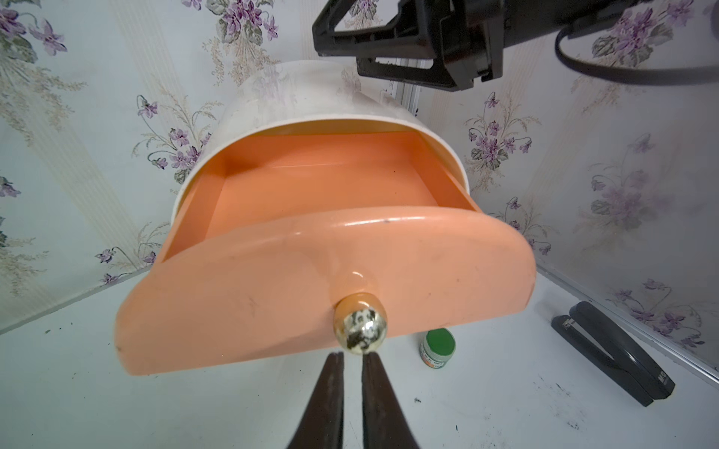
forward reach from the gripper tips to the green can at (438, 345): 12.8 centimetres.
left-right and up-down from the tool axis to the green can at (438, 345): 9.2 centimetres right; 15.3 centimetres down.
